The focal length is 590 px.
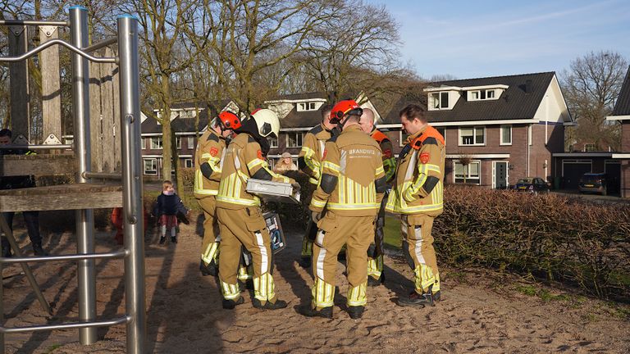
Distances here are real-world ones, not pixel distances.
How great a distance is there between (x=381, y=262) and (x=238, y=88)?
1671 cm

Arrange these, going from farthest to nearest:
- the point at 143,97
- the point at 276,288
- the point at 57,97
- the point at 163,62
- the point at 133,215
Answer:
the point at 143,97 → the point at 163,62 → the point at 276,288 → the point at 57,97 → the point at 133,215

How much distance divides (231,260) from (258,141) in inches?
51.3

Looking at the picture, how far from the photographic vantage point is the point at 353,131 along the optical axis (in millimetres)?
5992

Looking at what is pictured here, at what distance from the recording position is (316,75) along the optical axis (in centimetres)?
3045

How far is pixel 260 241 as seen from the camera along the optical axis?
6219 mm

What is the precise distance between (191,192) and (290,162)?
18798 mm

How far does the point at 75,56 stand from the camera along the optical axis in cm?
464

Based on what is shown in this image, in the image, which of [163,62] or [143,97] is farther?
[143,97]

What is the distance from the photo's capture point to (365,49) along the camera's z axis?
28547mm

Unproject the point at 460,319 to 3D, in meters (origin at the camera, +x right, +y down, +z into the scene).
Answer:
(1.41, 1.38, 5.76)

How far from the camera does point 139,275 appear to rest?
3674 mm

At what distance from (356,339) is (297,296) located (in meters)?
1.78

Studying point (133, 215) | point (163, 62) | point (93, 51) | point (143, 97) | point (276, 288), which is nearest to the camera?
point (133, 215)

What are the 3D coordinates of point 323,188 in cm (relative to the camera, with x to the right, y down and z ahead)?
(8, 11, 581)

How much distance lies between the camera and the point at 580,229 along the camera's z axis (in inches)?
245

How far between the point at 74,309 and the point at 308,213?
19.8 feet

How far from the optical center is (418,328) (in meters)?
5.50

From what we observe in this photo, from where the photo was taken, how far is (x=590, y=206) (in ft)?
21.2

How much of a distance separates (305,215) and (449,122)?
106ft

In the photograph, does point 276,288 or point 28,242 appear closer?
point 276,288

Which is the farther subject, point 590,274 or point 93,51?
point 590,274

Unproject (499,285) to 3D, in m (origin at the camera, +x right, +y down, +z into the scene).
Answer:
(2.17, 1.28, 7.00)
